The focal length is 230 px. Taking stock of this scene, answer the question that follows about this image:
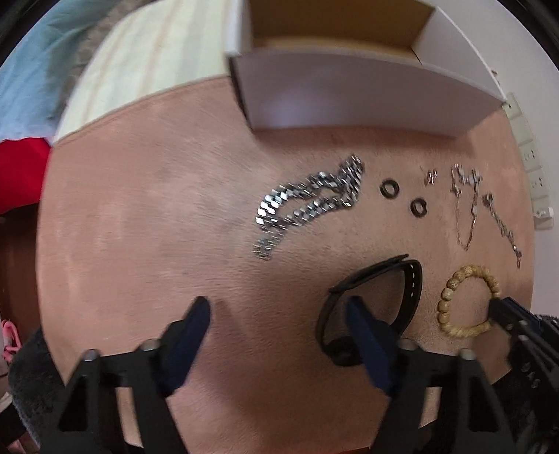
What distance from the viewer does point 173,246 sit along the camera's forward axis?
135 mm

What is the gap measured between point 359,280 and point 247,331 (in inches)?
2.95

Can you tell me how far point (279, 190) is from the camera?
139mm

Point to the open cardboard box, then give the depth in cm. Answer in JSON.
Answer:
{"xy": [354, 87], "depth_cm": 10.1}

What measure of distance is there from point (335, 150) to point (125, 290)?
6.98 inches

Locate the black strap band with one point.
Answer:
(415, 289)

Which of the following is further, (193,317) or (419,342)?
(419,342)

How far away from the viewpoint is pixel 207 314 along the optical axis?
0.358 ft

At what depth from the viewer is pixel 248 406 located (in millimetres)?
121

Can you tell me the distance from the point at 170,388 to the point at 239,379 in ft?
0.264

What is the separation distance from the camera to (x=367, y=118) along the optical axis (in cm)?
13.3

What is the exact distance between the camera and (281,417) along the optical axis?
4.73 inches

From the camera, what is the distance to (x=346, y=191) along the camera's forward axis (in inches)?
5.44

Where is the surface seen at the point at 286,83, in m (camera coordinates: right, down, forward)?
(0.004, -0.072, 0.097)

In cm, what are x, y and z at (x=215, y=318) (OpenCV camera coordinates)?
(-4.0, 5.7, 13.0)

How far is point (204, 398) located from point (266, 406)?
45 millimetres

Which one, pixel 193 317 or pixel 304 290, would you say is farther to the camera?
pixel 304 290

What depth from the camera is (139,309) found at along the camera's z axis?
0.425 ft

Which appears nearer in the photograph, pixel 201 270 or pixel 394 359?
pixel 394 359
